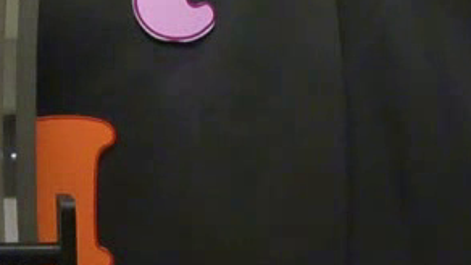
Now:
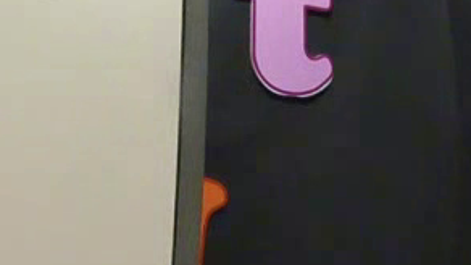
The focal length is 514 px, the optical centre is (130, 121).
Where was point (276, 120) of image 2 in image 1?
[159, 63]
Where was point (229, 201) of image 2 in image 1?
[117, 139]
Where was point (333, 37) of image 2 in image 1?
out of view
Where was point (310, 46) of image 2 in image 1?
out of view
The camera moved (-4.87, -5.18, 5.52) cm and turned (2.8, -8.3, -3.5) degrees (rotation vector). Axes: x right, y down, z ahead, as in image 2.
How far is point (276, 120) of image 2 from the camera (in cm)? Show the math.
Match in image 1: (159, 63)
Lens distortion: too large to triangulate
Depth ≈ 76.8 cm
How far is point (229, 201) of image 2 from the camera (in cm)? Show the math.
Match in image 1: (117, 139)
Lens distortion: too large to triangulate
Depth ≈ 74.6 cm
